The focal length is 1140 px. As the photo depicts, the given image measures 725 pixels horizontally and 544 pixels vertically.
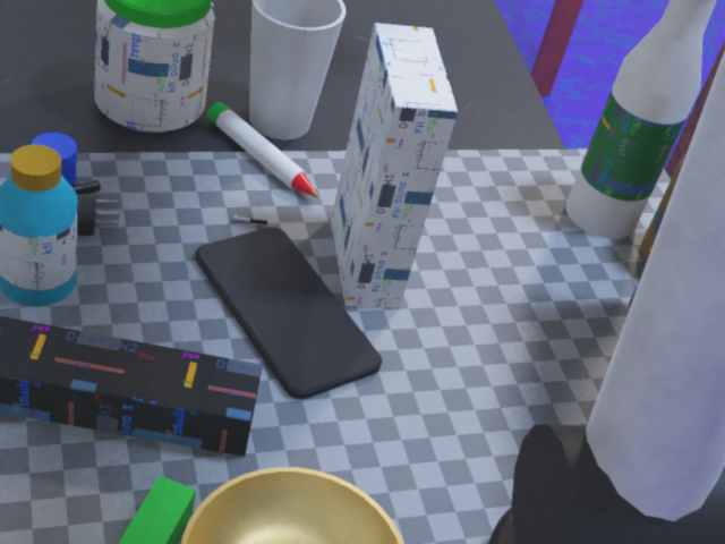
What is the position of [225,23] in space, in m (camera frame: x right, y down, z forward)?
(-0.125, -0.227, 1.043)

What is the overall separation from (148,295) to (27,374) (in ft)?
0.431

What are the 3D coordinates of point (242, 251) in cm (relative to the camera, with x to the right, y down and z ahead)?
(-8.5, -1.5, 81.5)

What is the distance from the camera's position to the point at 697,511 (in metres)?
0.559

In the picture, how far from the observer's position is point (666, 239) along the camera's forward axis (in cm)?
49.9

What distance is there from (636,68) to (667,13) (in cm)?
4.5

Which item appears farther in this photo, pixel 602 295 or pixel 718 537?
pixel 602 295

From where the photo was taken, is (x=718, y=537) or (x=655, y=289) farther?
(x=718, y=537)

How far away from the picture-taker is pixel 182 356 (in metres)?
0.696

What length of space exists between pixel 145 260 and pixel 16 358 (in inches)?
5.99

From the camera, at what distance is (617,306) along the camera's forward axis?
33.82 inches

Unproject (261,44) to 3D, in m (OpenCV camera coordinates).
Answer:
(-0.078, -0.174, 0.873)

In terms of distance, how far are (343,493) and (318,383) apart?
0.098 meters

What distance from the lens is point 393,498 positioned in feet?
2.274

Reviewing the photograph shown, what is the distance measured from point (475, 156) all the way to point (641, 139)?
16.0 cm

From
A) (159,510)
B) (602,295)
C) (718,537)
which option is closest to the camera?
(718,537)

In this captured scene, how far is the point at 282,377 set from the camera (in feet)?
2.416

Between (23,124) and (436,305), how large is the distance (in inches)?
13.84

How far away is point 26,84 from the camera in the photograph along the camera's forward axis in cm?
92.2

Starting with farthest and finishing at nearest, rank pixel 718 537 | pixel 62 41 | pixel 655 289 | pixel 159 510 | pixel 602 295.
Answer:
pixel 62 41, pixel 602 295, pixel 159 510, pixel 718 537, pixel 655 289

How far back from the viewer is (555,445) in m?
0.572

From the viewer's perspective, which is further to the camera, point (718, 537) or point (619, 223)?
point (619, 223)

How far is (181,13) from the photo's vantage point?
837mm
